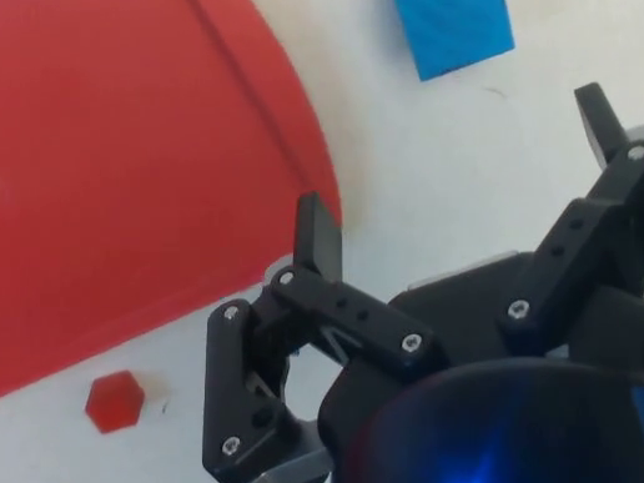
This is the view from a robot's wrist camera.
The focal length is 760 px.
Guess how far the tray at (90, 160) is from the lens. About 46.1 cm.
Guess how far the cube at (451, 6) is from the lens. About 36.3 cm.
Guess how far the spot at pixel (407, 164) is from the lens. About 46.9 cm.
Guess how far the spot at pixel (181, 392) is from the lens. About 58.2 cm.
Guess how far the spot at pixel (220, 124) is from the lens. About 44.8 cm.
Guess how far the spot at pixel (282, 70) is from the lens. About 40.3 cm.
